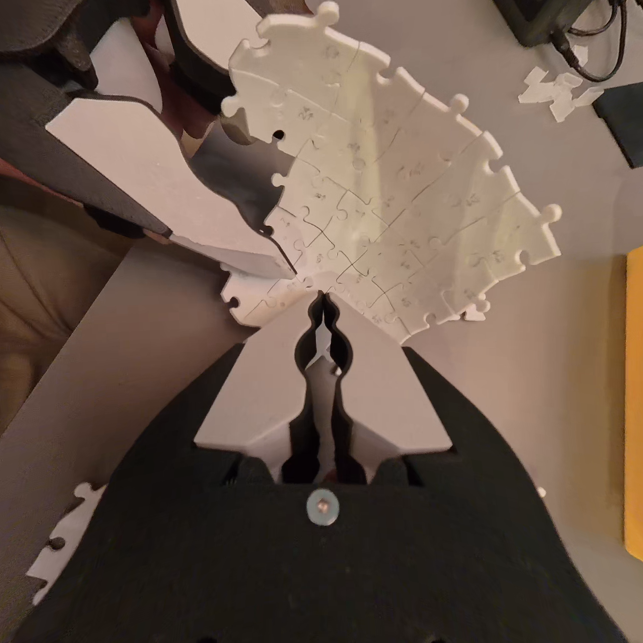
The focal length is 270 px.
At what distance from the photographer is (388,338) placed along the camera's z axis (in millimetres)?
99

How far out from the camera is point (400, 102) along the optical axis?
0.091 m

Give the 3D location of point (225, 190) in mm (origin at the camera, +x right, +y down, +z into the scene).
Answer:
(-57, -78, 160)

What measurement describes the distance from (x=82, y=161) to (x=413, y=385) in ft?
0.403

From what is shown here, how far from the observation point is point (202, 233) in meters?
0.105

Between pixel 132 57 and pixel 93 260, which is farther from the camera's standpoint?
pixel 93 260

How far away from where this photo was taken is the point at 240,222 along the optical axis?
0.111 metres

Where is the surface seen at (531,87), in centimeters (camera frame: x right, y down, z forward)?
(16.7, -18.6, 21.4)

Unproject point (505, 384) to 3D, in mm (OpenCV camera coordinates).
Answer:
(111, 38, 162)

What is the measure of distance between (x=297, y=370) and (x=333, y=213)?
8.5 centimetres

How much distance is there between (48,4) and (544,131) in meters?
0.297

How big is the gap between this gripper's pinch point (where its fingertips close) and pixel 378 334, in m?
0.059

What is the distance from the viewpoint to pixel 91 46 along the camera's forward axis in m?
0.089

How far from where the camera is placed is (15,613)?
11.4 centimetres

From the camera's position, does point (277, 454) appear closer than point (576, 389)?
Yes

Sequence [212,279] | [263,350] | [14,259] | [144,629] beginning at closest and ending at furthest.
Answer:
1. [144,629]
2. [263,350]
3. [212,279]
4. [14,259]

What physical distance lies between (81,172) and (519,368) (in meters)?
0.226

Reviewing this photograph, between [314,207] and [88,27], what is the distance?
91mm

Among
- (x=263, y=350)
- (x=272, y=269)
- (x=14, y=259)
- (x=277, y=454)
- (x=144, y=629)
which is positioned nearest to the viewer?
(x=144, y=629)

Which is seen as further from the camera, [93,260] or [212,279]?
[93,260]

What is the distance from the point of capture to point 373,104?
9.3 cm

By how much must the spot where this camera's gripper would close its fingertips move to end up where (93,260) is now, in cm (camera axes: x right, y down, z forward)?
(-16.1, -2.8, 3.7)

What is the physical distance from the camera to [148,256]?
0.148 meters

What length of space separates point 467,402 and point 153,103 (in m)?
0.161

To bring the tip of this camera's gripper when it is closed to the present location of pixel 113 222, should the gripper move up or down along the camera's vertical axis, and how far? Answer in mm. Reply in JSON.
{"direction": "up", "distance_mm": 26}

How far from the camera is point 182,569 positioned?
42 mm

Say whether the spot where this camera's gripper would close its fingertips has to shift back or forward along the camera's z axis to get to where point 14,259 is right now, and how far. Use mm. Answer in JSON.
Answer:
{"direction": "forward", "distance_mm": 19}
